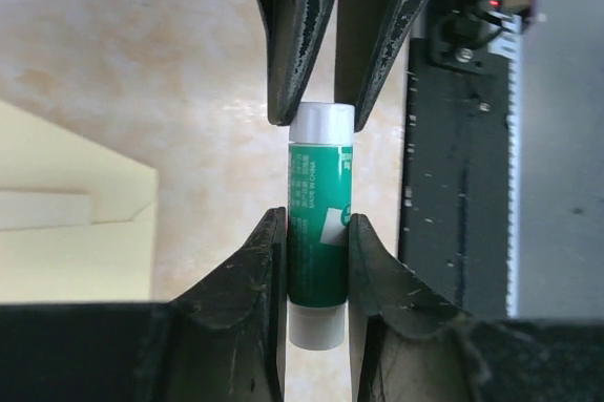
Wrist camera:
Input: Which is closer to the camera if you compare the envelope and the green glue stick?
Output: The green glue stick.
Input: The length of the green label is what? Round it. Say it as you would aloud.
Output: Five centimetres.
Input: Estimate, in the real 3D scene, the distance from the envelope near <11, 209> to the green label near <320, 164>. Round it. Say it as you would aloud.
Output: Twenty-three centimetres.
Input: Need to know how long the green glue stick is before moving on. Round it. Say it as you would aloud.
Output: Seven centimetres.
